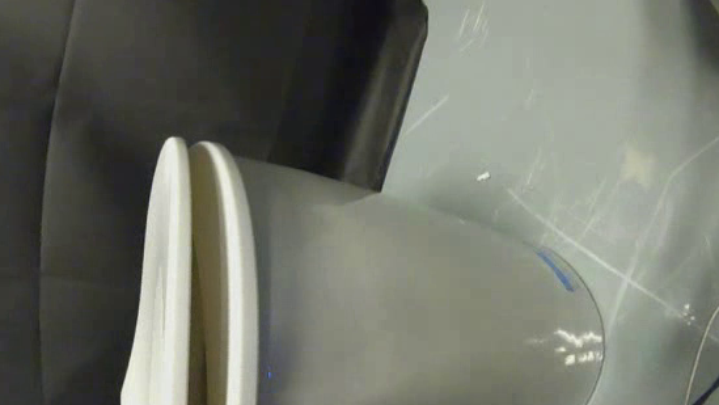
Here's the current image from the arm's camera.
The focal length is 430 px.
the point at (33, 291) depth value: 57.7 centimetres.
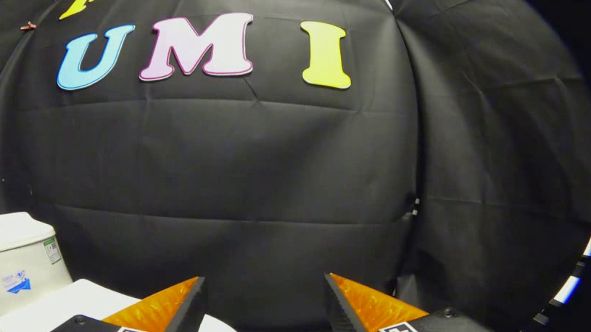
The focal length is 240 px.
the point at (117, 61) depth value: 56.4 centimetres.
